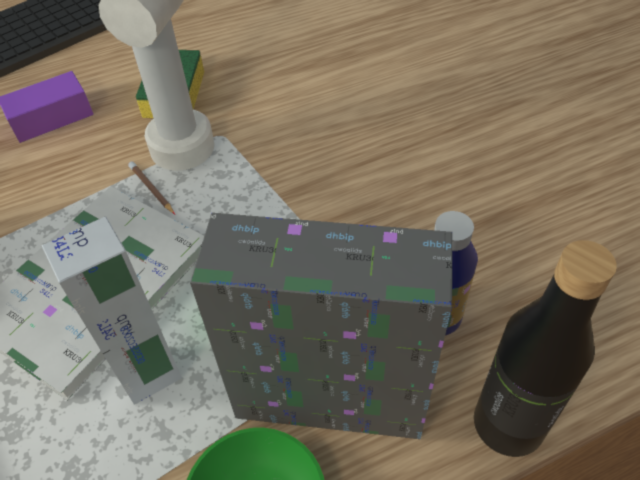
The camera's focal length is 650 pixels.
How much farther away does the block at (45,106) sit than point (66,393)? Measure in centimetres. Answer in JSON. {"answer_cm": 19.6}
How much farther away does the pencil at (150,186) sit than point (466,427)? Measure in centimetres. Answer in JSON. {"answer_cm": 17.3}
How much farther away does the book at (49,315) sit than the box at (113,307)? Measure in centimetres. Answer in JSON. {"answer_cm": 14.4}
